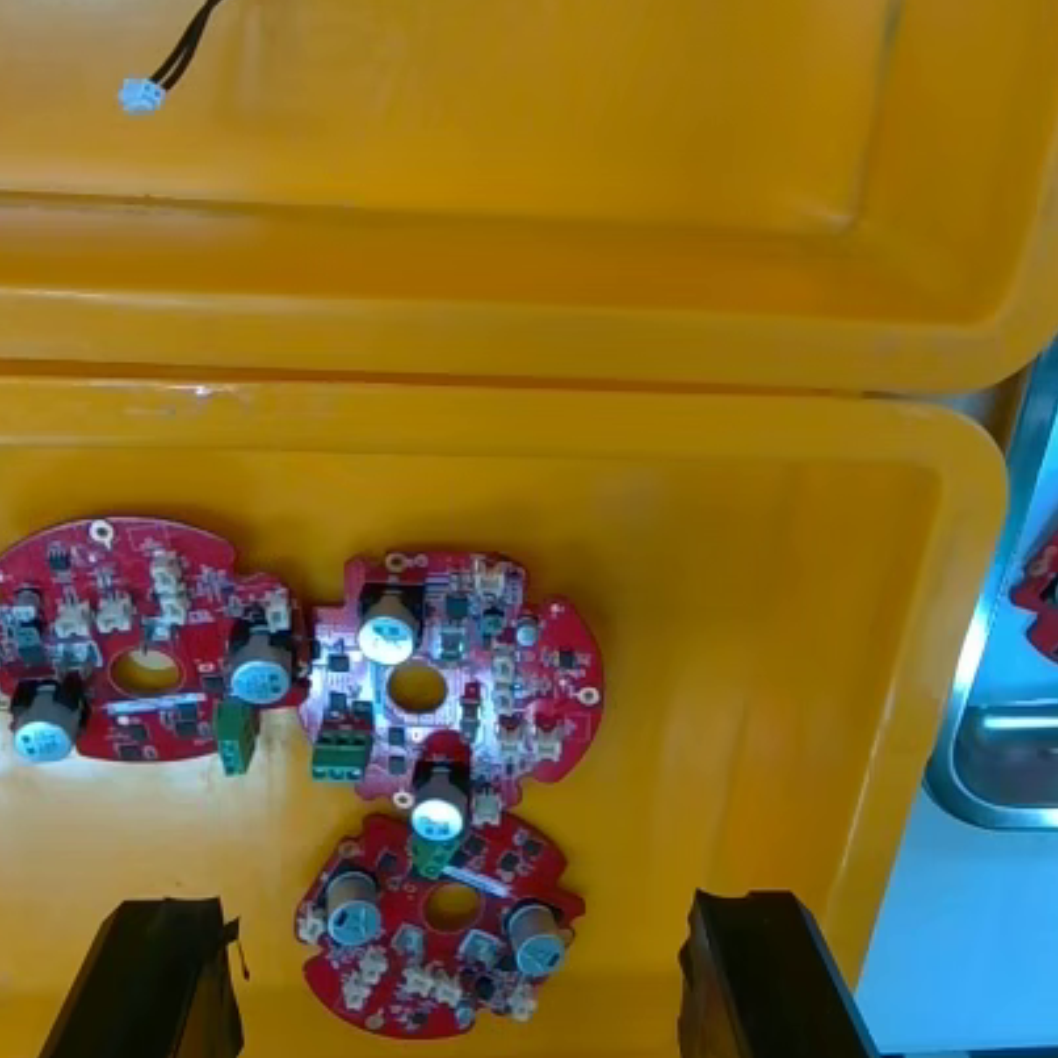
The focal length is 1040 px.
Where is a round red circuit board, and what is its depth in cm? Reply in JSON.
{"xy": [510, 686], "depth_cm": 29.6}
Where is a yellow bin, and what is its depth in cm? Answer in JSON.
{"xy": [778, 634], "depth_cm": 30.2}
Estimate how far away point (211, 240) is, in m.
0.228
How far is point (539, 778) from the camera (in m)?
0.310
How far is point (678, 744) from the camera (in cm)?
32.6
